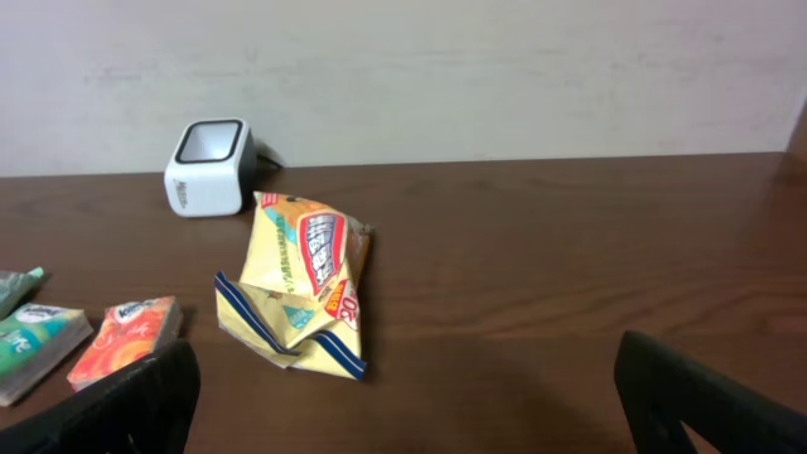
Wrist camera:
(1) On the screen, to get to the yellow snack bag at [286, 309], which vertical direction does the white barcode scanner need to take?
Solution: down
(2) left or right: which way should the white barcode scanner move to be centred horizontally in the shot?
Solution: right
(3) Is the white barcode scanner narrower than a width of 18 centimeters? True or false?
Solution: true
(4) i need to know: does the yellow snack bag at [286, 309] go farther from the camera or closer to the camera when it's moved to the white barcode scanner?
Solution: farther
